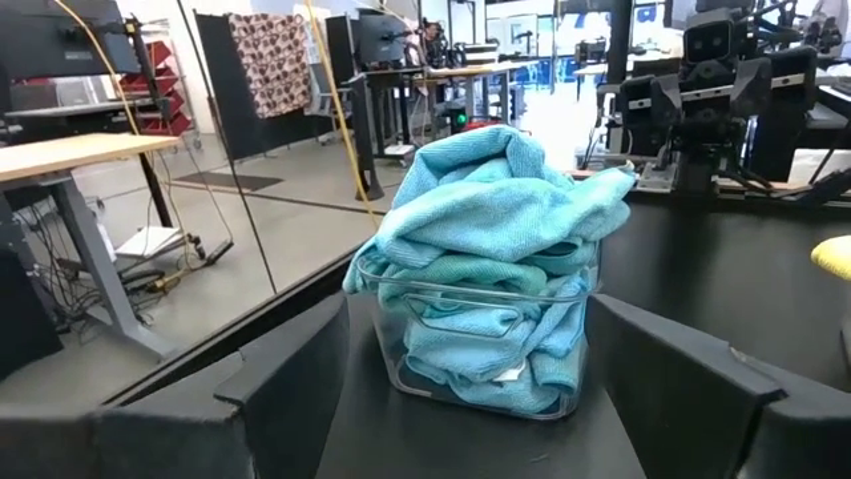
How far forward, along the gripper's axis, is the yellow towel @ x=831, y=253 from the tips of the jaws? A rough figure will do. Reply in plain English. -> Looking down the gripper's axis, the fingertips are behind the yellow towel by 16 centimetres.
Could you work out how far sideways the hand has to go to line up with the yellow towel? A rough figure will do. Reply in plain English. -> The arm's lateral step to align the jaws with the yellow towel is 25 centimetres to the right.
